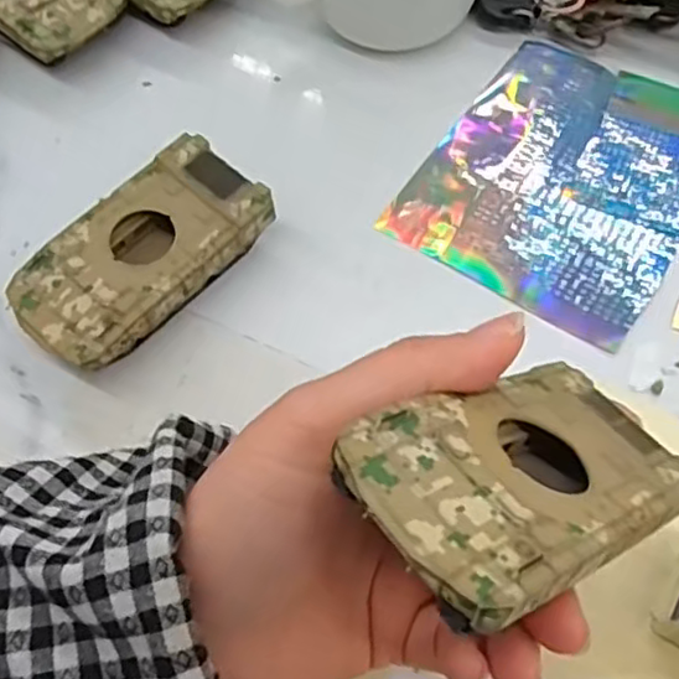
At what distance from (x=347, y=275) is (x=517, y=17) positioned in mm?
150

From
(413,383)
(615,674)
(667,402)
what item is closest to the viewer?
(413,383)

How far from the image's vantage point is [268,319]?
30.1 centimetres

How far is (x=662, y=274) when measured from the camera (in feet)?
0.99

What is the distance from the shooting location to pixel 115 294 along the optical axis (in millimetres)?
279

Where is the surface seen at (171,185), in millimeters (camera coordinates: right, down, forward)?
(-64, -59, 300)

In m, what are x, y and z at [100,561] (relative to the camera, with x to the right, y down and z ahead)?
(-0.051, 0.048, 0.168)

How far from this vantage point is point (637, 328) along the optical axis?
292 mm

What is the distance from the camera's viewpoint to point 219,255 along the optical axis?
29.1cm

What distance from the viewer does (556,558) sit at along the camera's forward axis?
0.500 feet

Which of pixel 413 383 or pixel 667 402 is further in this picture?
pixel 667 402

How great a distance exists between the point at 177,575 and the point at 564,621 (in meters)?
0.09

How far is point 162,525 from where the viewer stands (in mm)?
170

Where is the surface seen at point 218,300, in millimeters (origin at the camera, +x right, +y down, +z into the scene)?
(-47, -15, 304)

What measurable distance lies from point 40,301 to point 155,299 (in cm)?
4.3

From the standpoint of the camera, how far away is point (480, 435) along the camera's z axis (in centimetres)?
17.7

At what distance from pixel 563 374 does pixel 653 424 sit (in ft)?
0.25

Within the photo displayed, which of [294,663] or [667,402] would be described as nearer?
[294,663]

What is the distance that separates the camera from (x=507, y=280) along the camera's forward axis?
30.3 centimetres

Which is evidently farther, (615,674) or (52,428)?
(52,428)

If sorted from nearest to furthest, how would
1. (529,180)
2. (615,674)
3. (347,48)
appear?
(615,674)
(529,180)
(347,48)

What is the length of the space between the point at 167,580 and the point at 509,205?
0.21 meters

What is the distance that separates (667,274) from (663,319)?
20 mm
